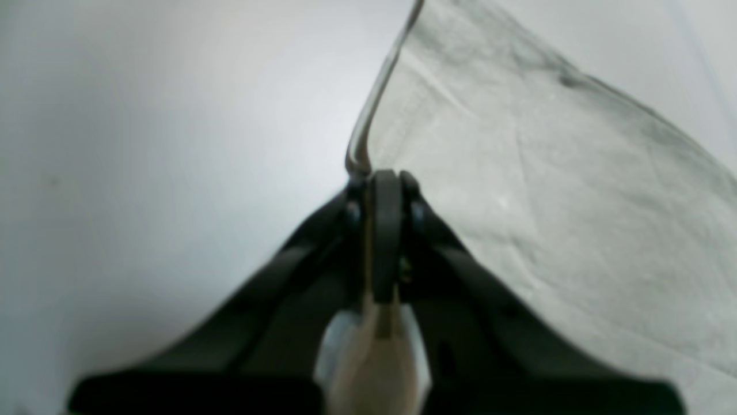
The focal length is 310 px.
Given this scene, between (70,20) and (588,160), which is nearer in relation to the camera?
(70,20)

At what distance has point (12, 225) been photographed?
9.4 centimetres

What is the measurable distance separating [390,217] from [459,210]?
0.153 feet

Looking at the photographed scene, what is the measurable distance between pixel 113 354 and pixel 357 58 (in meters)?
0.134

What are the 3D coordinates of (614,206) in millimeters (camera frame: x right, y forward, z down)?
(115, 150, -2)

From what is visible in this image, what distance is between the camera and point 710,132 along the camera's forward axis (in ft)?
0.560

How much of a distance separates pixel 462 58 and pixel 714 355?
18.6 centimetres

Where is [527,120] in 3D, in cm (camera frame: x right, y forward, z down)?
(7.2, 14.7, -4.3)

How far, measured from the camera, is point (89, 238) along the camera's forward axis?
0.098 meters

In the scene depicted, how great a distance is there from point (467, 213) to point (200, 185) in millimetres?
103

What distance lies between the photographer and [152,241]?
0.102 m

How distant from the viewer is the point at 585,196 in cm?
14.7

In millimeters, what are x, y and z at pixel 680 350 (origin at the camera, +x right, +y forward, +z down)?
(142, 142, 65)

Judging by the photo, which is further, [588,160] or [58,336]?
[588,160]

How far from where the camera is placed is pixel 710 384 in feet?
0.468

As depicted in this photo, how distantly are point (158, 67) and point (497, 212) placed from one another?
0.142m

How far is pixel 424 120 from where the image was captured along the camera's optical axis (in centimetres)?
13.6

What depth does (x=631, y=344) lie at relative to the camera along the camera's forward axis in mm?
138

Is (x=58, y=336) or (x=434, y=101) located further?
(x=434, y=101)

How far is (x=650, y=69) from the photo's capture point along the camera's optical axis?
16.7cm

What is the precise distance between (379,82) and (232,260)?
91 mm
